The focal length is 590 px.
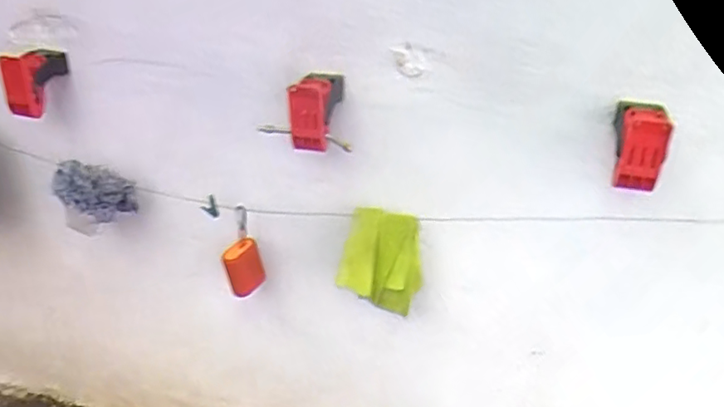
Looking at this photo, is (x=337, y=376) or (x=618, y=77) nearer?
(x=618, y=77)

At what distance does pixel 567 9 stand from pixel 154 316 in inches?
47.13

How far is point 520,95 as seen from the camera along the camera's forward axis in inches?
49.76

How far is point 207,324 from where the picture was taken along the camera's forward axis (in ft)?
4.85

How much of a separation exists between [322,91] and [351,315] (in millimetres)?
523

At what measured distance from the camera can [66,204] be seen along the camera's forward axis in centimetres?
126.2

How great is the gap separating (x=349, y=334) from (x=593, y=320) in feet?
1.81

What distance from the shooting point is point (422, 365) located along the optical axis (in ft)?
4.63

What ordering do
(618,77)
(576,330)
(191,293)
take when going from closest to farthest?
(618,77) < (576,330) < (191,293)

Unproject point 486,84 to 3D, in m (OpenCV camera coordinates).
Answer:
(0.267, -0.257, 1.262)

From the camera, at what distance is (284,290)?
4.422ft

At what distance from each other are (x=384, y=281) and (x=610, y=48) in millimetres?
646

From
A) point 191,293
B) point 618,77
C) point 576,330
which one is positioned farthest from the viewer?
point 191,293

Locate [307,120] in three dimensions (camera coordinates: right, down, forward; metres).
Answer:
(-0.111, -0.171, 1.200)

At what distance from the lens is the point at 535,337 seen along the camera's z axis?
1.32m

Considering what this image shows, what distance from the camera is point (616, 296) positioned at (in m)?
1.25

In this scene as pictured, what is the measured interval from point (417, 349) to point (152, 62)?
86.3 centimetres

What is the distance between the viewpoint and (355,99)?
125.1 cm

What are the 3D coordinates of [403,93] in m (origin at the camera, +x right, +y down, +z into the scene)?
(0.088, -0.235, 1.253)

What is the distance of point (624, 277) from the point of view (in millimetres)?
1225

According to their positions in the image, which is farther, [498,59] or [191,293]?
[191,293]

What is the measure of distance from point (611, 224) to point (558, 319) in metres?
0.25

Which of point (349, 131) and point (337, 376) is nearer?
point (349, 131)
